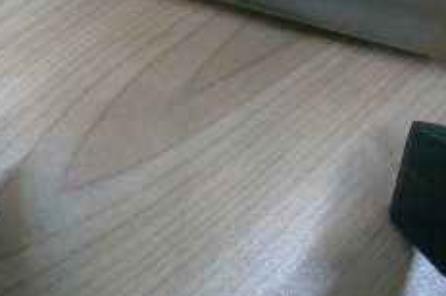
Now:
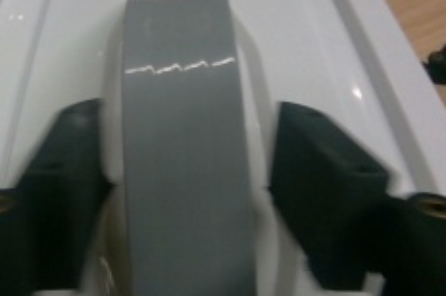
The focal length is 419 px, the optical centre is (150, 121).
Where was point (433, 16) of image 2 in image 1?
out of view
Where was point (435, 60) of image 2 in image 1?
out of view
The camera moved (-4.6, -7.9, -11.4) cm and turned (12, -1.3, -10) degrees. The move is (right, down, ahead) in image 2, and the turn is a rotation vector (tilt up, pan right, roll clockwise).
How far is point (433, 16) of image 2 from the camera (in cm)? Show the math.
Match in image 1: out of view, so can't triangulate
Depth ≈ 38.4 cm
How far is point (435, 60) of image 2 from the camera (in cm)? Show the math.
Match in image 1: out of view, so can't triangulate
Depth ≈ 23.7 cm
